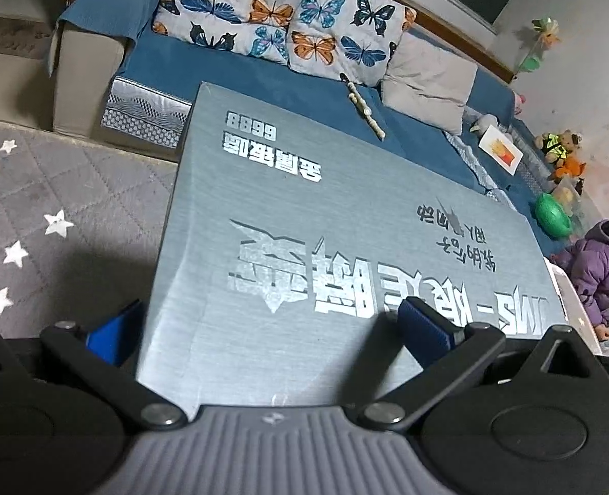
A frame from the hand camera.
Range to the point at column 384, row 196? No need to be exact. roughly 0.20 m
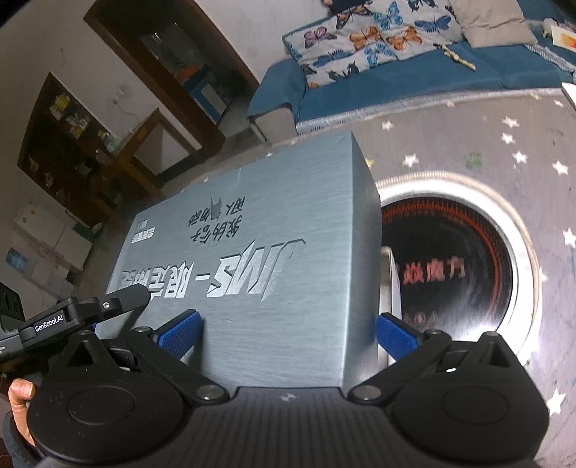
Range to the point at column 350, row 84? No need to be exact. roughly 1.26 m
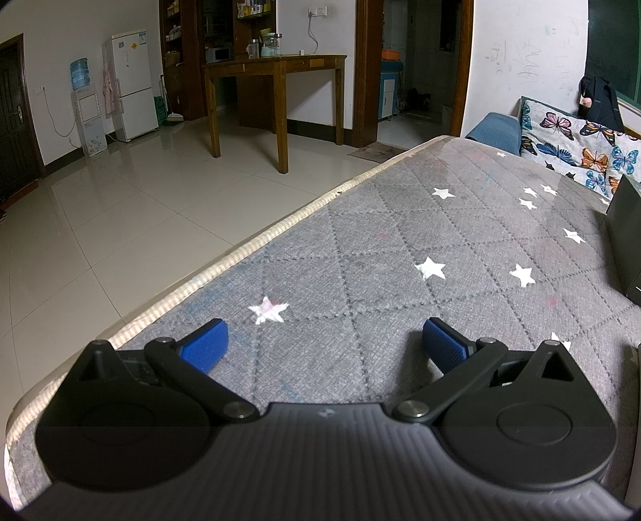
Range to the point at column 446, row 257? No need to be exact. roughly 0.21 m
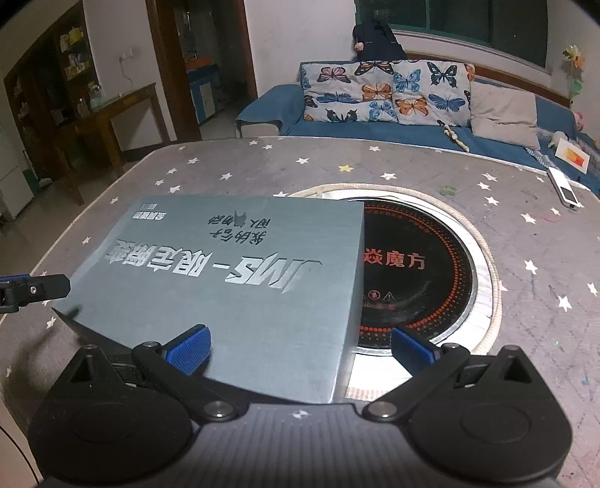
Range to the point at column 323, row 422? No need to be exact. roughly 0.05 m
